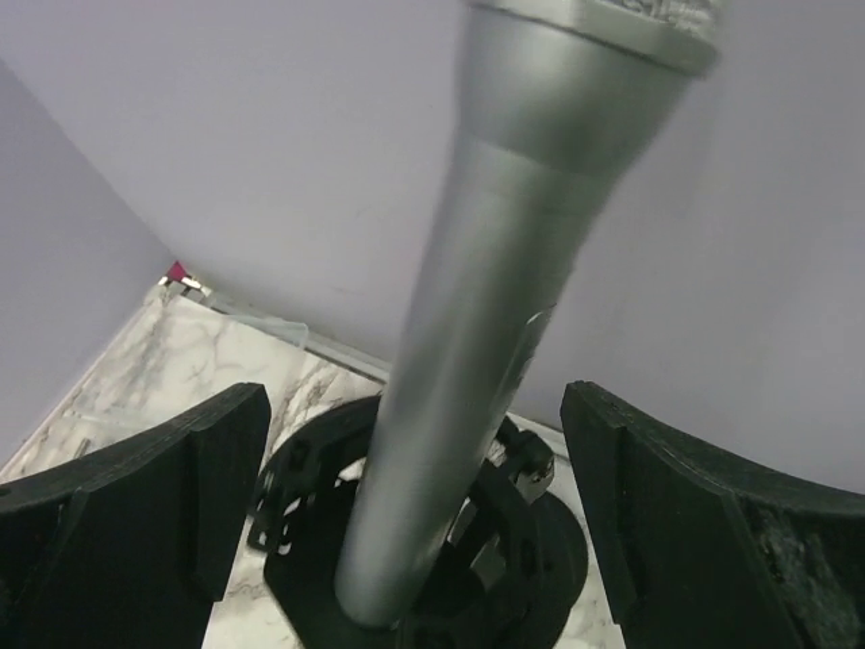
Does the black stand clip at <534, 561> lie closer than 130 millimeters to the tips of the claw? Yes.
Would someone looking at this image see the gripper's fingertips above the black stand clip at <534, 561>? Yes.
